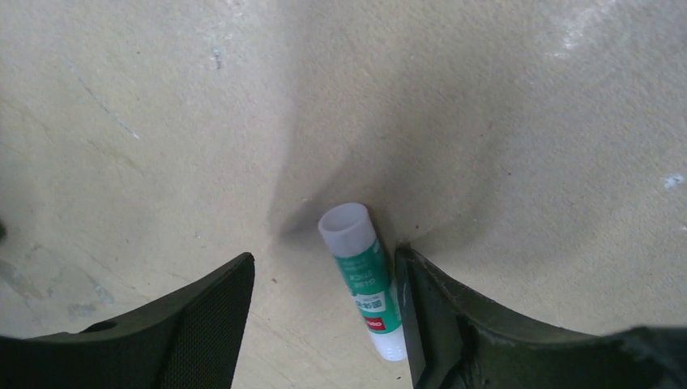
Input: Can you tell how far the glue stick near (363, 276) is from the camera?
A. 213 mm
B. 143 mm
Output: B
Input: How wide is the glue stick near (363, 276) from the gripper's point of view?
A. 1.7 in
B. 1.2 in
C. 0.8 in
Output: C
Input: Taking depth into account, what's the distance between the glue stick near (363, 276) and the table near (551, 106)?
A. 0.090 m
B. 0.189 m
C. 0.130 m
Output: A
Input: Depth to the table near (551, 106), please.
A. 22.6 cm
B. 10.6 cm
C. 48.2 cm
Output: B
